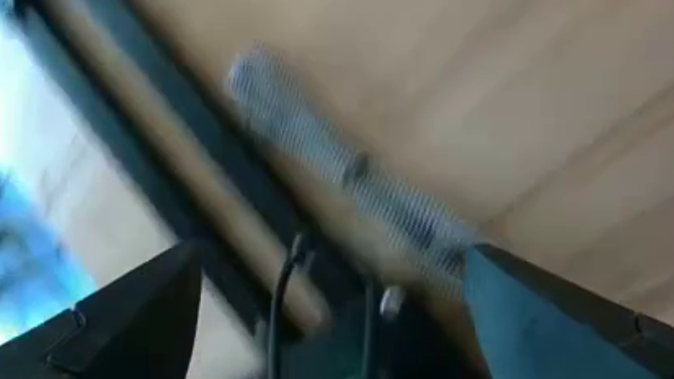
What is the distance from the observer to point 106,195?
33.6 cm

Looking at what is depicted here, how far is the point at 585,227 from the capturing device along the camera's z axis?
233 millimetres

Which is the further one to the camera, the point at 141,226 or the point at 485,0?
the point at 141,226

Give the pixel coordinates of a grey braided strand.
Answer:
(346, 177)

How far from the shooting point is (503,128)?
0.773ft

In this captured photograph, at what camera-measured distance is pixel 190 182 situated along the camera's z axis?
1.003 ft

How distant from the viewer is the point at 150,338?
7.8cm

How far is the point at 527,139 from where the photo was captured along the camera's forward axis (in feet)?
0.764

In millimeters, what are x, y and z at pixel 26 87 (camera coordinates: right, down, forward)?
(-214, -70, 343)

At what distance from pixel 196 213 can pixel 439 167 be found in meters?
0.143

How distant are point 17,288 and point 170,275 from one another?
7.104ft

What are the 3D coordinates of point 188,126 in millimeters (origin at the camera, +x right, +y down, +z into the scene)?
(-84, -35, 291)

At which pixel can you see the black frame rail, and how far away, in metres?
(137, 57), 0.291 metres

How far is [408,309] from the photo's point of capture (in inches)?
10.06

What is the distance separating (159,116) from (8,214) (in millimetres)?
1857

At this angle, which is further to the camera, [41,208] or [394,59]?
[41,208]

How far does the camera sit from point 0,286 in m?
1.902

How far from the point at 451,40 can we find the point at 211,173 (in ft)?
0.483

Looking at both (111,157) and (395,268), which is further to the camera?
(111,157)
